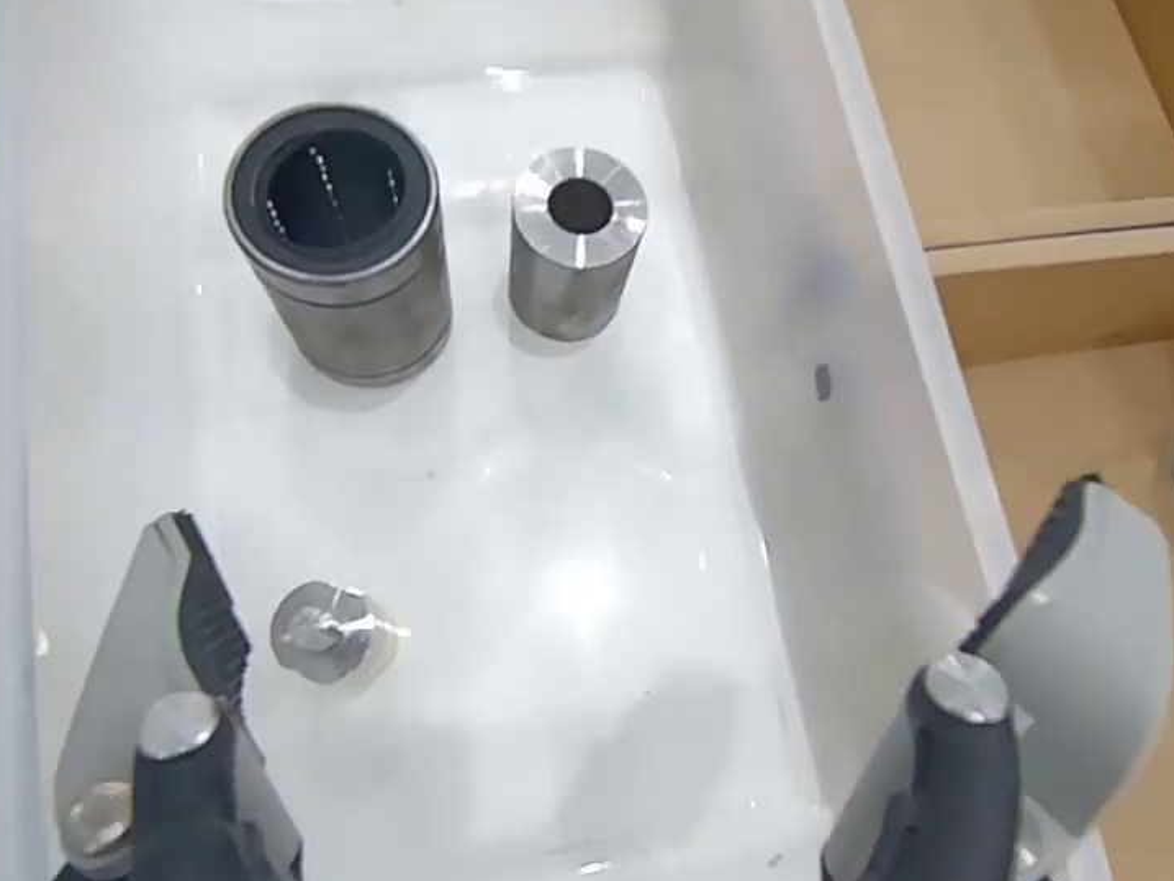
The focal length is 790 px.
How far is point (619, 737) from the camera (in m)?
0.240
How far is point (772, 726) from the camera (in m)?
0.246
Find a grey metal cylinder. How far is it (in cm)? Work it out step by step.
Position in the image: (331, 192)
Opposite edges: (321, 107), (353, 384)
Size in pixels = √((353 − 321)² + (384 − 107)²) = 279 px
Physical size ≈ 8.1 cm
Depth = focal length × physical size ÷ size in pixels = 790 × 8.1 ÷ 279 = 22.9 cm
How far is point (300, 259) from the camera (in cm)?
19.1
